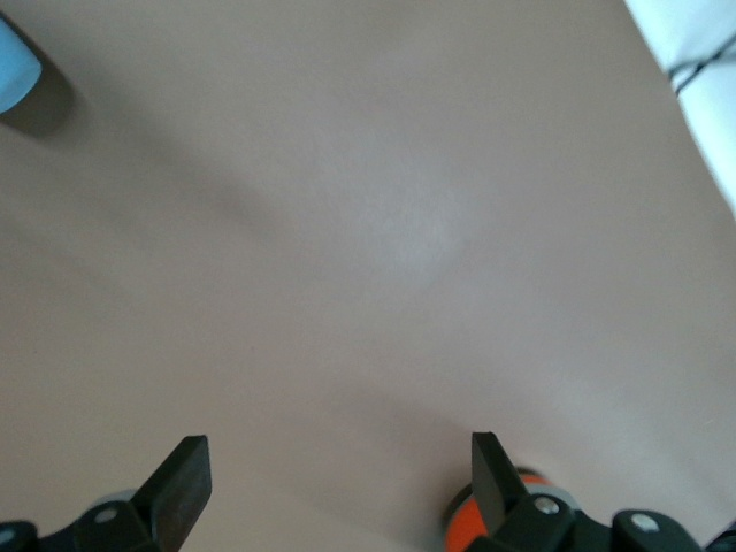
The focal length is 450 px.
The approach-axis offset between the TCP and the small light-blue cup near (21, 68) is 172 millimeters.
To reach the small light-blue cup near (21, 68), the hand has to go left.
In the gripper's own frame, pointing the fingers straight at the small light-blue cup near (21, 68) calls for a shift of 234 millimeters left and 189 millimeters up.
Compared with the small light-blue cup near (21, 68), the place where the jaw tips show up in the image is lower.
